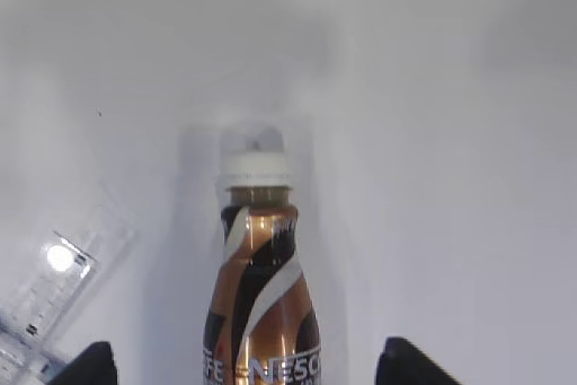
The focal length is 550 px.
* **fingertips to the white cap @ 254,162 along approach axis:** 0.146 m
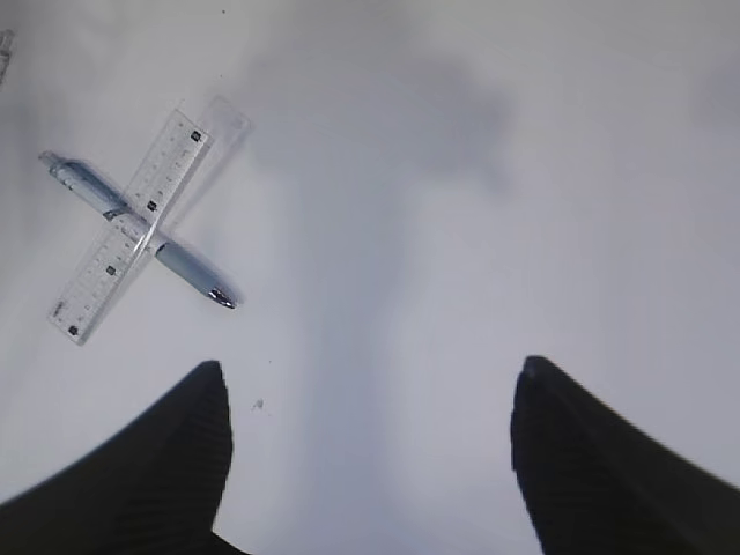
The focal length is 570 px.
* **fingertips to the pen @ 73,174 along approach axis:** 0.237 m
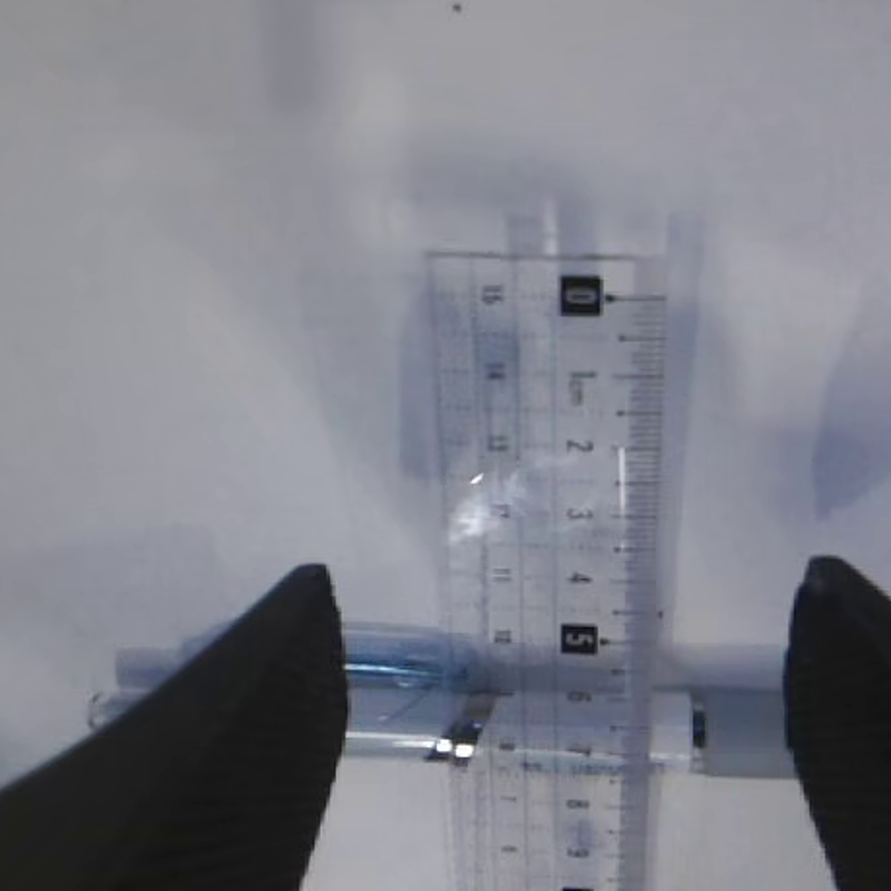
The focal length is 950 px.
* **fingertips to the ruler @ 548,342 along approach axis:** 0.007 m
